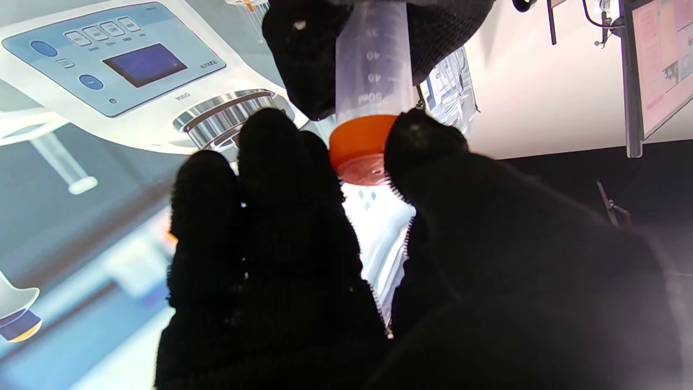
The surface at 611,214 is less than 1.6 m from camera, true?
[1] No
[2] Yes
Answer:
1
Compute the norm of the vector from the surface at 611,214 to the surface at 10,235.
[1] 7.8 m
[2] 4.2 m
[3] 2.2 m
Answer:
2
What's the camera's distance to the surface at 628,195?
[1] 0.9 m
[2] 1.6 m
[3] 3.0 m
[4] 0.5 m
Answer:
3
